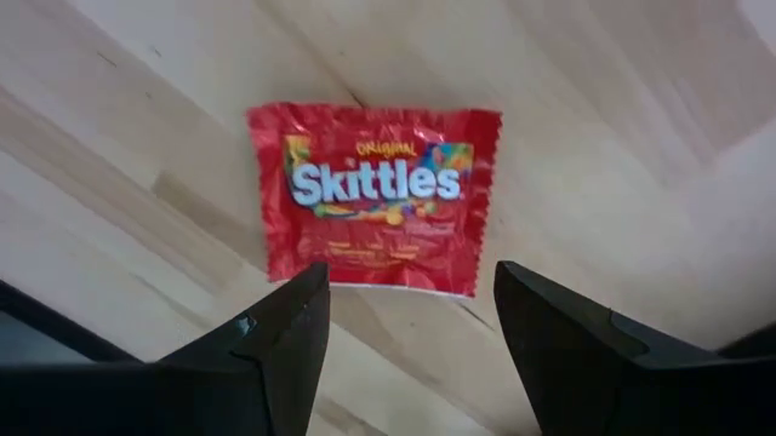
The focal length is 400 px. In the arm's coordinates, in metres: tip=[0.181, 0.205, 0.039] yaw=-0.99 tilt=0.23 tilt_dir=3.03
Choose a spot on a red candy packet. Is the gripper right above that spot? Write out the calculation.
Red candy packet: at (376, 194)
Where the gripper would land: (431, 220)
Error right in the picture ≈ -0.019 m
Error up in the picture ≈ 0.010 m
Picture right, in the arm's axes = (cos(yaw), sin(yaw)) = (cos(-0.99), sin(-0.99)) = (0.549, -0.836)
Picture up, in the arm's axes = (-sin(yaw), cos(yaw)) = (0.836, 0.549)
Move = error right × picture right + error up × picture up = -0.019 × (0.549, -0.836) + 0.010 × (0.836, 0.549) = (-0.002, 0.021) m
Goal = tip + move = (0.181, 0.205) + (-0.002, 0.021) = (0.179, 0.226) m
Distance to move = √((-0.002)² + 0.021²) = 0.021 m
Lined up (within 0.02 m)? 0.021 ≥ 0.02, so no
